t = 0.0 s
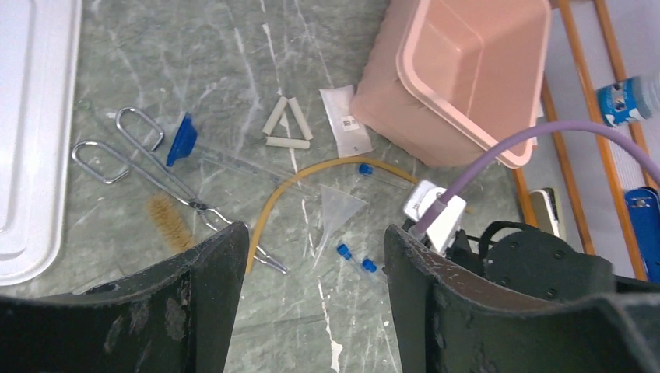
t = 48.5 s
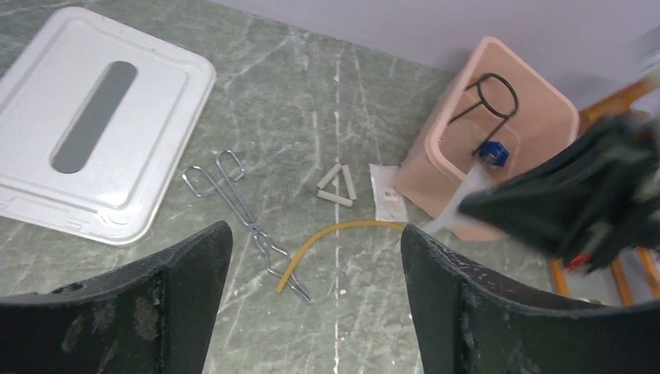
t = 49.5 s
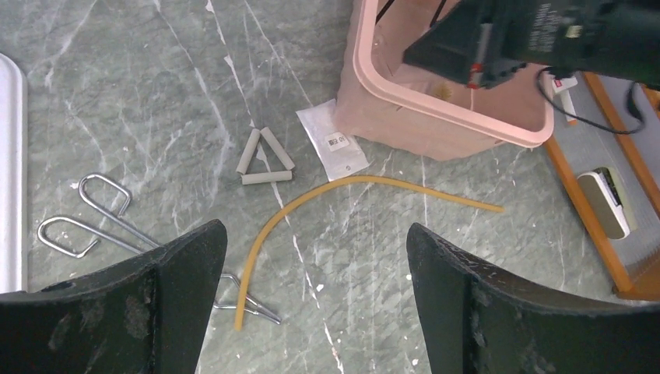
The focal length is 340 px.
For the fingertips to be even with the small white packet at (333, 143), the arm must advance 0.22 meters.
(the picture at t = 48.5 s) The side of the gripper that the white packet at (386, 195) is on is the right.
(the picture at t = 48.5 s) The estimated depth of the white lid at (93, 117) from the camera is 0.41 meters.
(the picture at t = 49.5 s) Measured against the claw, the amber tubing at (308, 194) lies left.
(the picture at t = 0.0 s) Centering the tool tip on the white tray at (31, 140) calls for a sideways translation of 0.25 meters to the left.
